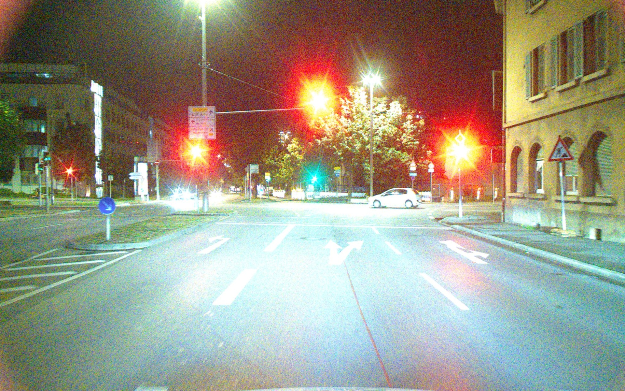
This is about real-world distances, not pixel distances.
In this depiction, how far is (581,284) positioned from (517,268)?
192 cm

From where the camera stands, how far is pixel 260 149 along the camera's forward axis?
77.7 meters

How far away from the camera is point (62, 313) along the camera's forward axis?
6.54 meters

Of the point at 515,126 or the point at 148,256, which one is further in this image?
the point at 515,126

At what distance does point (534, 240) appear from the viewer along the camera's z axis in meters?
15.1

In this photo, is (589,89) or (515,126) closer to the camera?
(589,89)

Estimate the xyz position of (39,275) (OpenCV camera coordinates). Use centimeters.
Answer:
(-488, 139, 921)

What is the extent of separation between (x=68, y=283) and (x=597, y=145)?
14494 millimetres

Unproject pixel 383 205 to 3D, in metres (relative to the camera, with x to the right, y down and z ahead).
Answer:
(5.07, 0.93, 40.17)

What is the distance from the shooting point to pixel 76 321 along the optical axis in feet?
20.0

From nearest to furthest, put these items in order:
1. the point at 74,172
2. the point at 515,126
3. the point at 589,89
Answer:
the point at 589,89 < the point at 515,126 < the point at 74,172

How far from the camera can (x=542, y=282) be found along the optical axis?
9120 millimetres

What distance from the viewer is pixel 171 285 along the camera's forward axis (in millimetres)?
8563

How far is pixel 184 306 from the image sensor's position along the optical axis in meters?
7.02

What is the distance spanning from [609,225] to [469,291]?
8.53 meters

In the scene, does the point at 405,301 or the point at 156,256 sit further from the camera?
the point at 156,256

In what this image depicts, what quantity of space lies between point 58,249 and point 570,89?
15.6m

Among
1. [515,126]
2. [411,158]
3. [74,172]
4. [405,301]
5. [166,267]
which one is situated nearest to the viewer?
[405,301]

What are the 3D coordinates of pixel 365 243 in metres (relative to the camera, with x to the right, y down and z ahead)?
(1.40, 1.43, 15.48)

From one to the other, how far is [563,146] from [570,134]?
78 cm

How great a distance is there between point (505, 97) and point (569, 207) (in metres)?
6.40

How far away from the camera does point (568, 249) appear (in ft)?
42.5

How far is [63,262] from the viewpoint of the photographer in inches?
422
